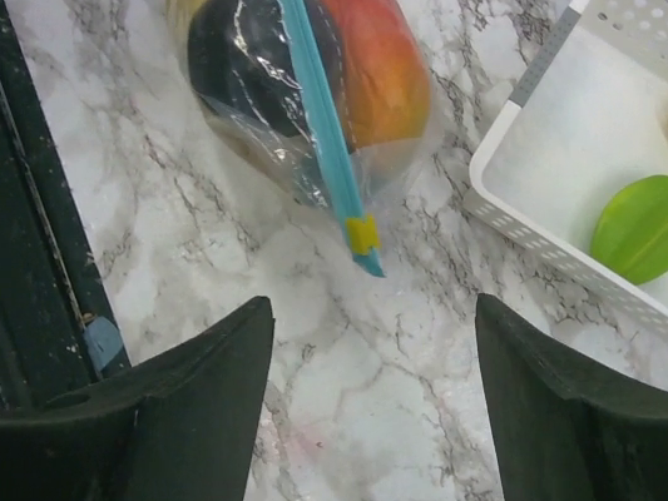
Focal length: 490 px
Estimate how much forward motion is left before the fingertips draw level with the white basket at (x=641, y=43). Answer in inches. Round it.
12in

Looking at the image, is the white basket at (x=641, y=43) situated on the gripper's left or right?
right

